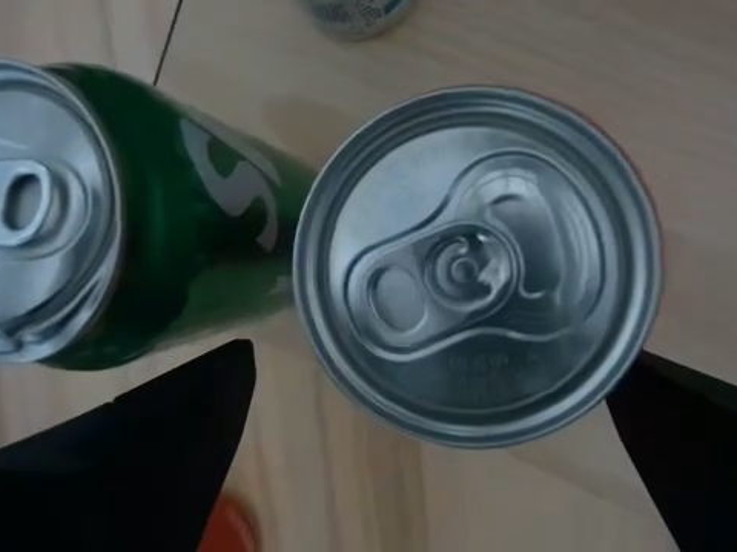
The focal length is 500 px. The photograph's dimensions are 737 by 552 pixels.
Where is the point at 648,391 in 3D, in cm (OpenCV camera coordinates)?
(5.1, 2.1, 8.8)

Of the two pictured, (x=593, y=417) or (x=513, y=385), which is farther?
(x=593, y=417)

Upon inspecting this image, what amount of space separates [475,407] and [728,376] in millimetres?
151

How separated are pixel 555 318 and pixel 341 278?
0.033m

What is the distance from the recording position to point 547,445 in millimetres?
190

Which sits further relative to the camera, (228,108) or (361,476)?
(361,476)

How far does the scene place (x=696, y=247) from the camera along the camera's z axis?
0.173 m

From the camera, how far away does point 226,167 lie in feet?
0.376

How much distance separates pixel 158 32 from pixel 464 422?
10.95 inches

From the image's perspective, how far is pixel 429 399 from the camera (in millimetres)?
76

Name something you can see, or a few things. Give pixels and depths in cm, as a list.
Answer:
- green can (188,201): 10.1 cm

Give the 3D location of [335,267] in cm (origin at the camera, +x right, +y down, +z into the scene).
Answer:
(-0.5, -0.1, 7.9)

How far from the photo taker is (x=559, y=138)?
0.232 ft

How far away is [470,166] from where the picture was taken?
0.074 m

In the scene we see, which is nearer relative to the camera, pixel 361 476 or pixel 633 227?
pixel 633 227

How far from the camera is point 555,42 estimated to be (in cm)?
18.0

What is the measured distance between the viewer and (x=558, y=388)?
0.071 m

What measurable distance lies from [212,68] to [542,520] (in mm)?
256
